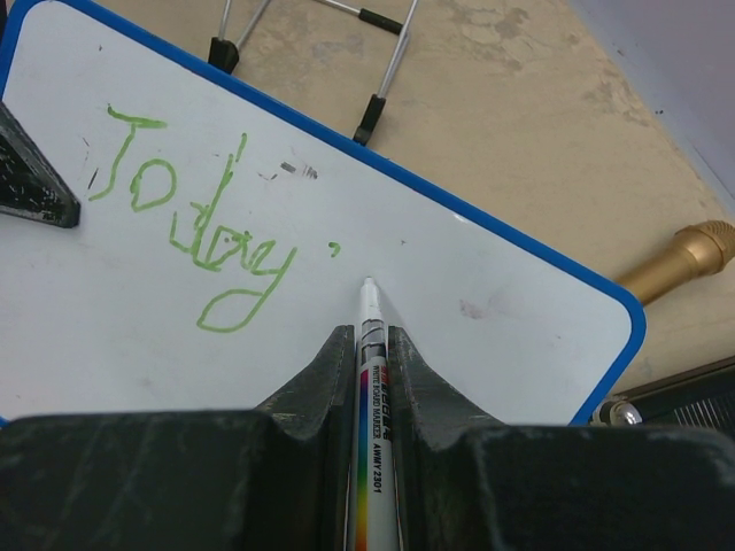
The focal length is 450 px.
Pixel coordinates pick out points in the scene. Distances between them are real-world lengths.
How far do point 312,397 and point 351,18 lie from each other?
48.1 cm

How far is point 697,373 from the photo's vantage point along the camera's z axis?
1.213 ft

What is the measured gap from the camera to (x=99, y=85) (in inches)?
7.34

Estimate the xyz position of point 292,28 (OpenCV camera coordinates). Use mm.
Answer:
(-86, -259, 455)

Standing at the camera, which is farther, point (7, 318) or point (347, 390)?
point (7, 318)

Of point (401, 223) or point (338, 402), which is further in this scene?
point (401, 223)

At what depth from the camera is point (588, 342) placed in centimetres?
18.4

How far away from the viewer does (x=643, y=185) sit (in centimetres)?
45.2

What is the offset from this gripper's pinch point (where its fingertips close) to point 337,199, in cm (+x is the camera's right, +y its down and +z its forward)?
(-1.5, -5.2, 3.5)

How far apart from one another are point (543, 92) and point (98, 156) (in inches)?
16.86

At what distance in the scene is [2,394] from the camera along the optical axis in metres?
0.217

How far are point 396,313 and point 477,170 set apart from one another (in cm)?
28.9

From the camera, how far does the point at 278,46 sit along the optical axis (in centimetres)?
44.8

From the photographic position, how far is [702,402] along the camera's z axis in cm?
33.5

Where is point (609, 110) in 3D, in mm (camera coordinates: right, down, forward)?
(245, -181, 471)

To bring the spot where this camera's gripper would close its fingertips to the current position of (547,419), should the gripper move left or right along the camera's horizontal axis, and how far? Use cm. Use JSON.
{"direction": "right", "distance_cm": 7.3}

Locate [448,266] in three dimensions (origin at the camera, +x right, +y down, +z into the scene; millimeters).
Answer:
(29, -6, 184)

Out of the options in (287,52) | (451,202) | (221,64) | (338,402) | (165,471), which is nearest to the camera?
(165,471)

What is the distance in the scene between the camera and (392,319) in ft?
0.625

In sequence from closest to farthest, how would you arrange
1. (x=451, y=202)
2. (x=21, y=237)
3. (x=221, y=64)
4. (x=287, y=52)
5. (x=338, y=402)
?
(x=338, y=402) < (x=451, y=202) < (x=21, y=237) < (x=221, y=64) < (x=287, y=52)

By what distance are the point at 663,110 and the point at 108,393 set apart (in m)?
0.564

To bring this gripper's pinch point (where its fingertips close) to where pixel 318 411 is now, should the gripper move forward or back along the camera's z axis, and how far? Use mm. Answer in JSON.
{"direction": "back", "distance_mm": 70}

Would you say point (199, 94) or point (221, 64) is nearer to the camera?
point (199, 94)

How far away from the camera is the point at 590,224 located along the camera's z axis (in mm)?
434

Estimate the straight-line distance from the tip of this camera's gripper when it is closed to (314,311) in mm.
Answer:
51
